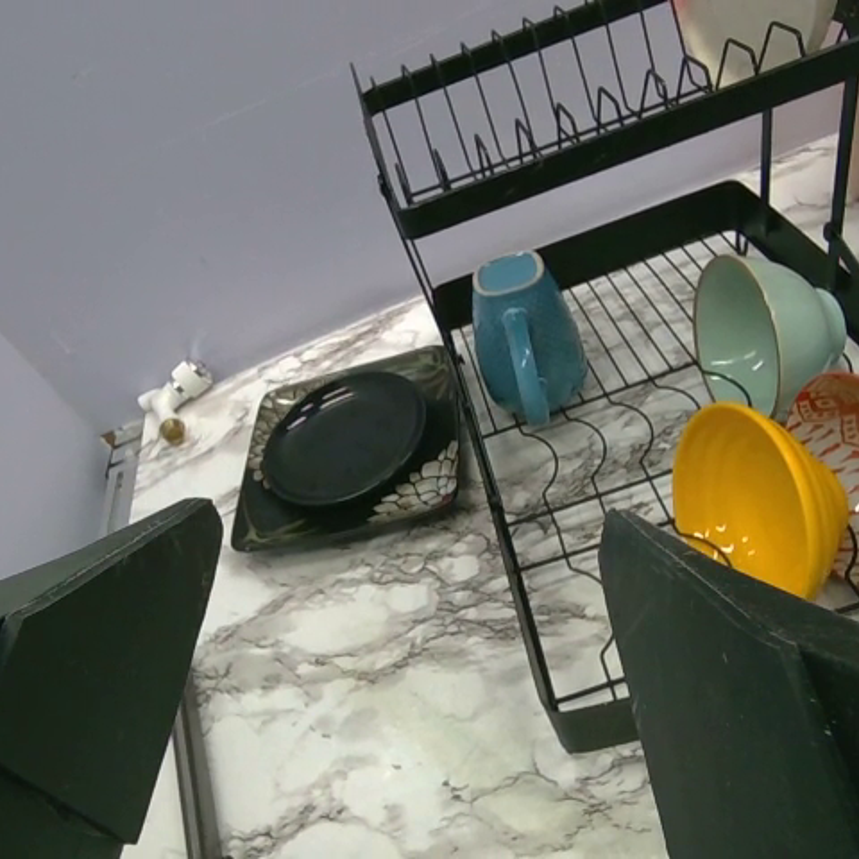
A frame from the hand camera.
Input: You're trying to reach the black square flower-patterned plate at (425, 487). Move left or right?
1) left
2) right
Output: 2) right
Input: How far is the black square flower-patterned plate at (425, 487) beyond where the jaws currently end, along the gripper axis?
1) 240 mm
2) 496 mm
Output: 1) 240 mm
